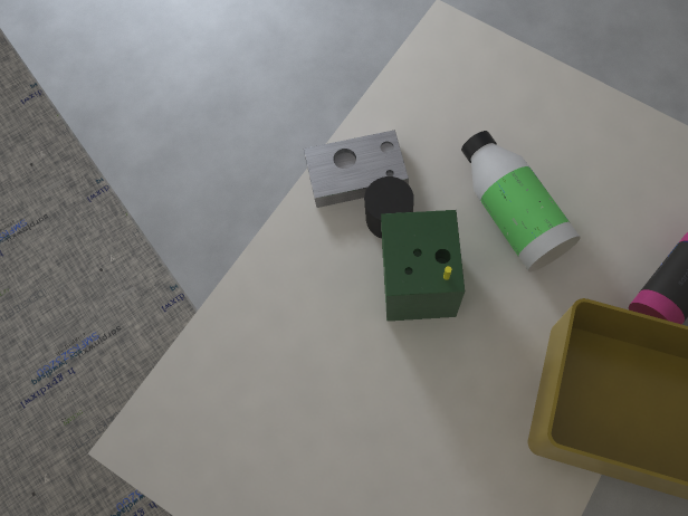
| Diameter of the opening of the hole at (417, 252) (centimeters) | 0.7 |
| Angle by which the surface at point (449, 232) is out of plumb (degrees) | 90 |
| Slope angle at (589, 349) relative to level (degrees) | 0 |
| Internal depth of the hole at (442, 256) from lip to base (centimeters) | 2.1 |
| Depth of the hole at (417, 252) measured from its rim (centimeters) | 0.6 |
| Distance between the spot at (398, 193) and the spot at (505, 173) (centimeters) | 9.4 |
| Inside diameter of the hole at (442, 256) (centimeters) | 1.3 |
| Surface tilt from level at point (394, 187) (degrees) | 0 |
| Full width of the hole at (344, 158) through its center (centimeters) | 2.1 |
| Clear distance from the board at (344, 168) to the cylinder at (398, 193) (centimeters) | 0.4 |
